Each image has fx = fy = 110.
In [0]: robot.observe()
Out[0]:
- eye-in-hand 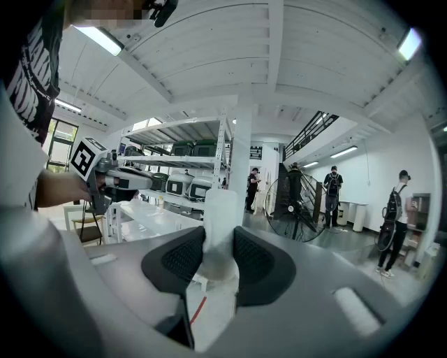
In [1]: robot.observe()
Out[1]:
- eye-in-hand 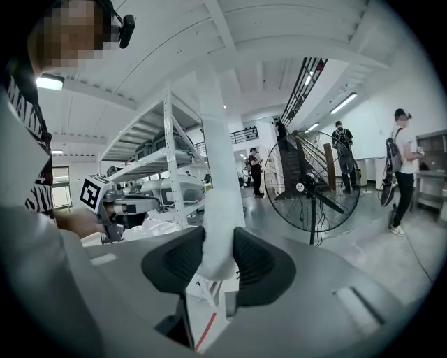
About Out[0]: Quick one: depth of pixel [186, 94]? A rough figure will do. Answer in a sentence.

I'd estimate 169 centimetres.

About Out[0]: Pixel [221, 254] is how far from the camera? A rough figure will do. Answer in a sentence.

That's 9 centimetres.

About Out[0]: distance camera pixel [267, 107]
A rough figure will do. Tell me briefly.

Estimated at 501 centimetres.

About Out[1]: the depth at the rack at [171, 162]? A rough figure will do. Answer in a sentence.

Its depth is about 60 centimetres.

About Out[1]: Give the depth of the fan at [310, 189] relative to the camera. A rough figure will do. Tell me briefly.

About 63 centimetres.

